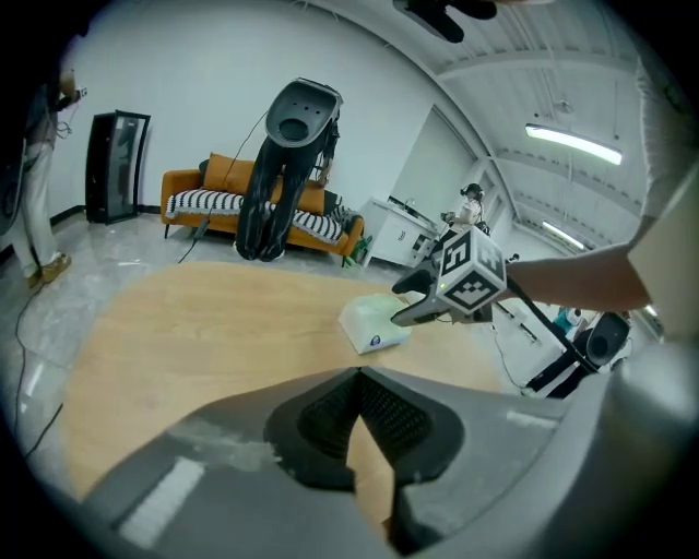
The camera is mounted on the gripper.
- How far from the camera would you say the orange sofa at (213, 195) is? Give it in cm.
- I'd estimate 94.9cm.
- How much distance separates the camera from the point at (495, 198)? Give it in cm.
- 274.6cm, roughly.
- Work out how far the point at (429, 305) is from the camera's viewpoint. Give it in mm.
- Estimated at 235mm.
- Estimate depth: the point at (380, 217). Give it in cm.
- Roughly 176.5cm.
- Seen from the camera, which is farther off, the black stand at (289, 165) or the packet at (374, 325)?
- It would be the black stand.
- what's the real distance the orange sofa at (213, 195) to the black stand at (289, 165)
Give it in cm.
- Around 66.8cm, point to point.
